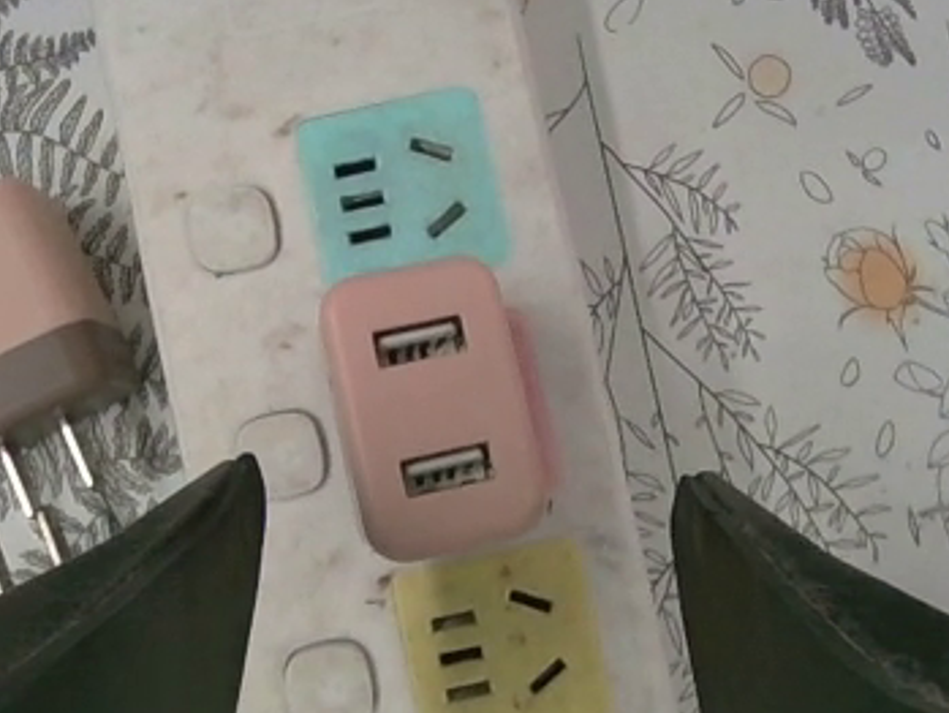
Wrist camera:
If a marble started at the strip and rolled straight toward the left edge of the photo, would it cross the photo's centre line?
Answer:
no
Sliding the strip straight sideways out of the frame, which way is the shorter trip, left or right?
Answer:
left
